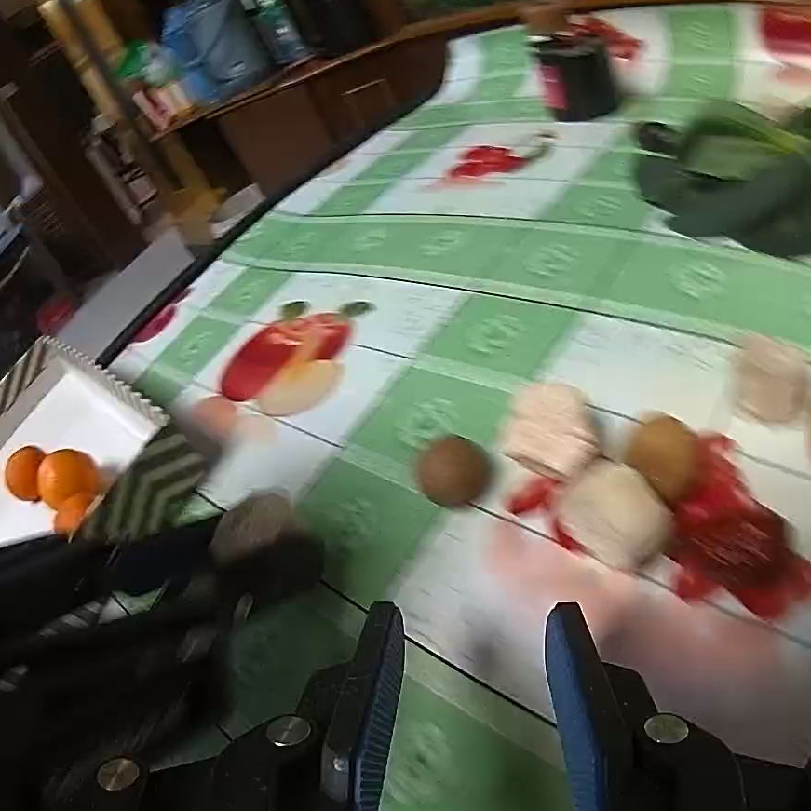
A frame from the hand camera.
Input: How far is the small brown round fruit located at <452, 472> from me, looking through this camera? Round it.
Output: ~17 cm
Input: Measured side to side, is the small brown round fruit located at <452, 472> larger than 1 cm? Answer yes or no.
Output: Yes
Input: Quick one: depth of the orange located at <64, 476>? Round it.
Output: ~23 cm
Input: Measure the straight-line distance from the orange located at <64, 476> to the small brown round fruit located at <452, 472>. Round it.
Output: ~20 cm
